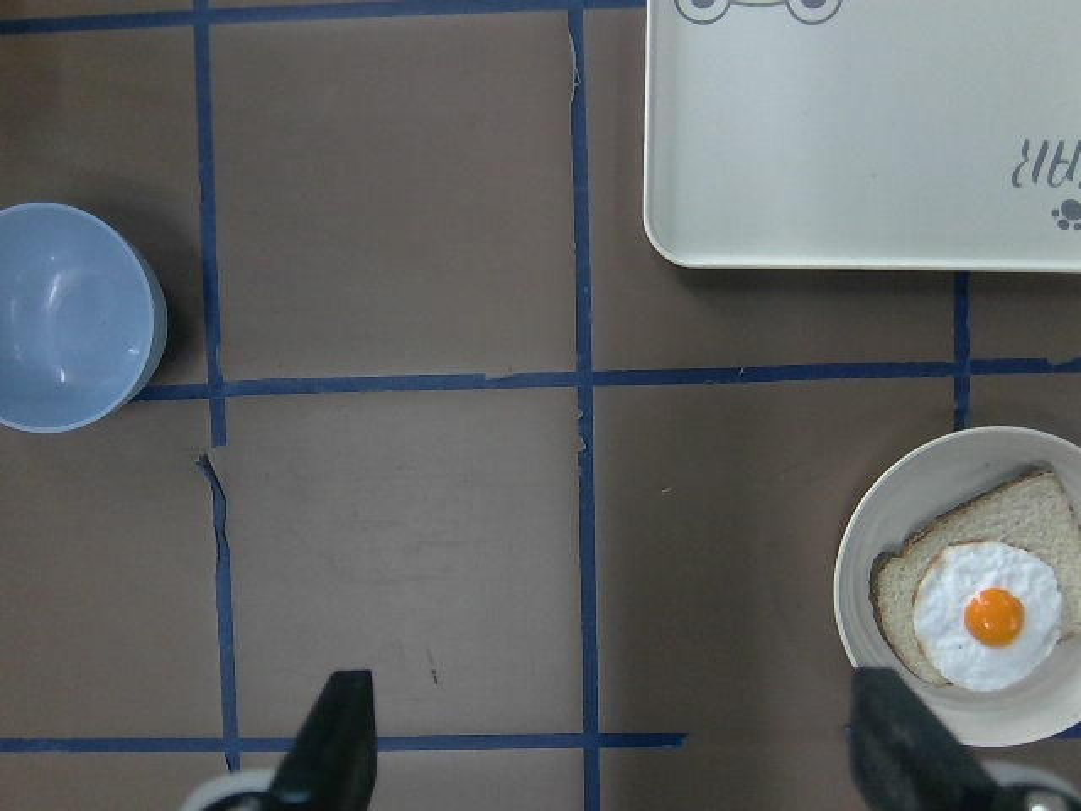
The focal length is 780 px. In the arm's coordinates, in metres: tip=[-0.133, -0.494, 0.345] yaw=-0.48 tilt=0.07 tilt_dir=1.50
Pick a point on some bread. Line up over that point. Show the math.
Bread: pixel (1026, 514)
Going straight down, the gripper lands at: (580, 475)
Offset right in the image ≈ 0.275 m
Offset up in the image ≈ -0.025 m
Image right, in the arm's axes = (cos(yaw), sin(yaw)) = (cos(-0.48), sin(-0.48)) = (0.887, -0.462)
Image up, in the arm's axes = (-sin(yaw), cos(yaw)) = (0.462, 0.887)
Move = offset right × image right + offset up × image up = 0.275 × (0.887, -0.462) + (-0.025) × (0.462, 0.887) = (0.232, -0.149) m
New position = tip + move = (-0.133, -0.494) + (0.232, -0.149) = (0.099, -0.643) m
Distance to move = √(0.232² + (-0.149)²) = 0.276 m
Lined up before moving (within 0.02 m)? 0.276 ≥ 0.02, so no
